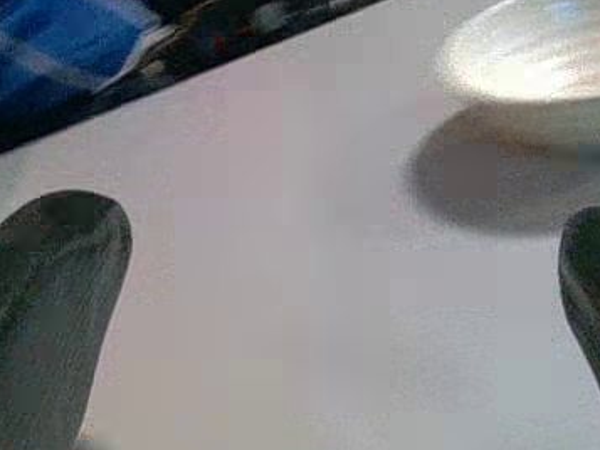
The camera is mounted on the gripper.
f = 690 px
<question>what is distance of the spot at pixel (390, 172) to the camera
(A) 363.8 cm
(B) 86.0 cm
(C) 176.9 cm
(D) 41.8 cm</question>
<answer>(D)</answer>
<question>Taking the spot at pixel (10, 318) as the closer one, how much farther is the spot at pixel (577, 31)?
(A) 7.4 cm
(B) 15.9 cm
(C) 72.6 cm
(D) 34.0 cm</question>
<answer>(D)</answer>
<question>Checking: how far is the spot at pixel (531, 78) from my camera right now?
(A) 271.3 cm
(B) 40.8 cm
(C) 76.7 cm
(D) 144.2 cm</question>
<answer>(B)</answer>
<question>Assess if the spot at pixel (64, 365) is at a larger distance from the camera than the spot at pixel (570, 286).
(A) No
(B) Yes</question>
<answer>(A)</answer>
<question>How long would a straight line from the spot at pixel (64, 365) to the spot at pixel (12, 222) be (centimetres)?</question>
<answer>1.8 cm</answer>
<question>The spot at pixel (577, 31) to the spot at pixel (390, 172), how far?
(A) 24.6 cm
(B) 43.0 cm
(C) 14.1 cm
(D) 8.1 cm</question>
<answer>(C)</answer>
<question>please estimate depth for the spot at pixel (12, 222)
(A) 8.2 cm
(B) 4.0 cm</question>
<answer>(A)</answer>
<question>Please give distance of the spot at pixel (570, 286) from the spot at pixel (10, 318).
(A) 24.4 cm
(B) 7.5 cm
(C) 13.6 cm
(D) 43.8 cm</question>
<answer>(B)</answer>
